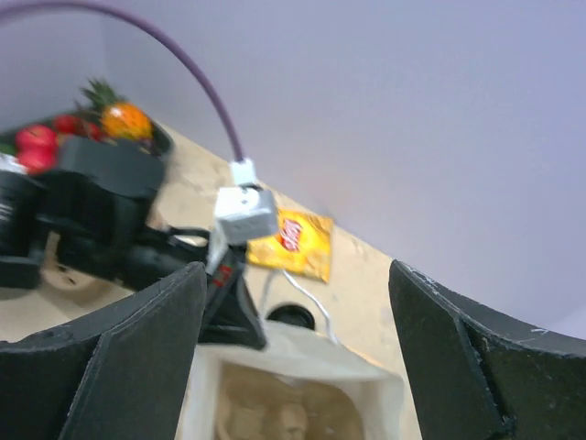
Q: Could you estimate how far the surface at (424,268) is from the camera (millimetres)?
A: About 767 millimetres
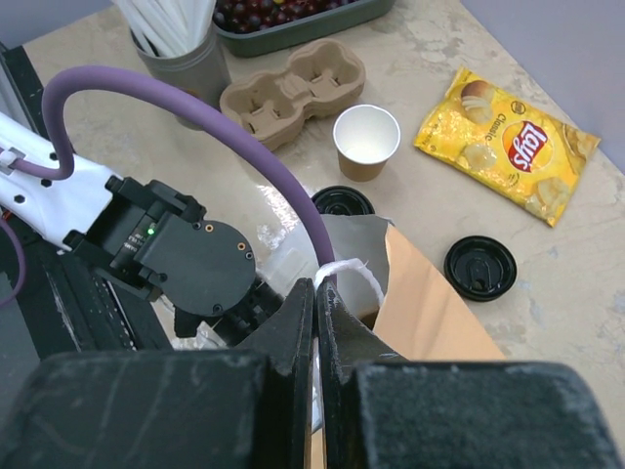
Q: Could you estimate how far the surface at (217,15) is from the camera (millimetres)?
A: About 613 millimetres
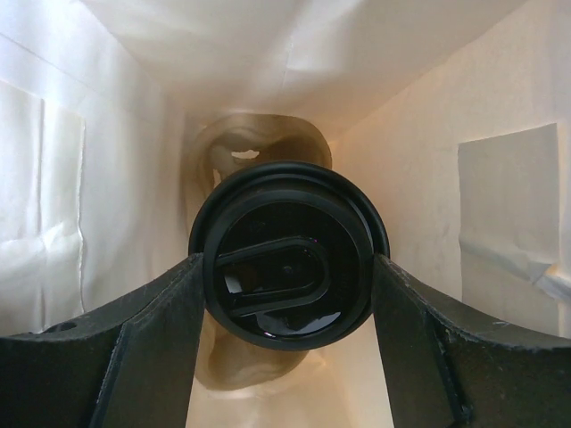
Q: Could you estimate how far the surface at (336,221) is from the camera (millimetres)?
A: About 140 millimetres
